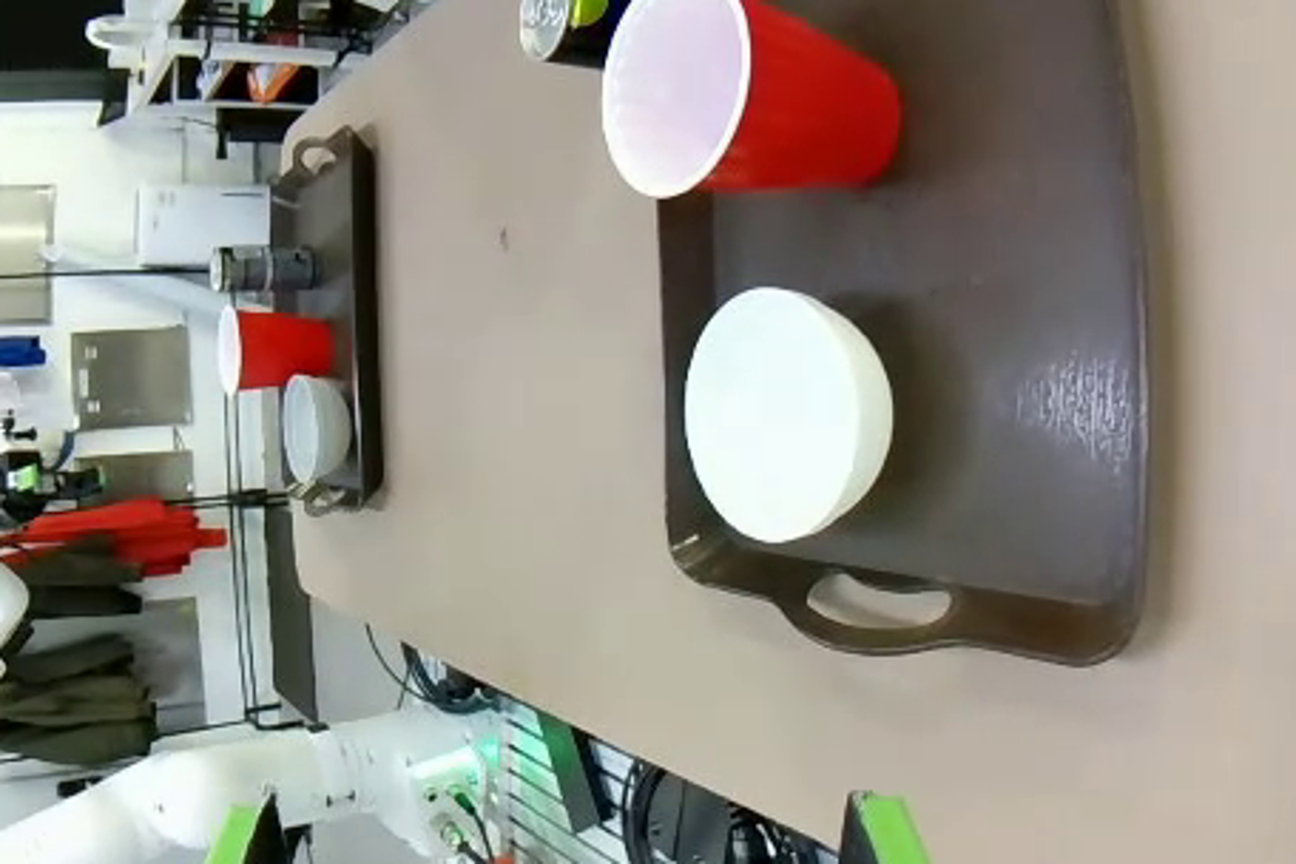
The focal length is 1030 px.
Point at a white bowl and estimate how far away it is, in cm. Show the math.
Pixel: (791, 402)
Endpoints: (788, 291), (788, 541)
Size in pixels = 541 - 291 = 250 px
Real size ≈ 10.9 cm
Depth = focal length · real size / size in pixels = 1030 · 10.9 / 250 = 44.9 cm
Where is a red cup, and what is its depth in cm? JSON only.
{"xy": [802, 126], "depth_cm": 38.1}
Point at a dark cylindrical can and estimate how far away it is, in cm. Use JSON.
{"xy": [575, 4], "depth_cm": 44.1}
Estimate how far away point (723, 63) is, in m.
0.395
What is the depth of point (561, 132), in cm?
67.1
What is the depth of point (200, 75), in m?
3.490
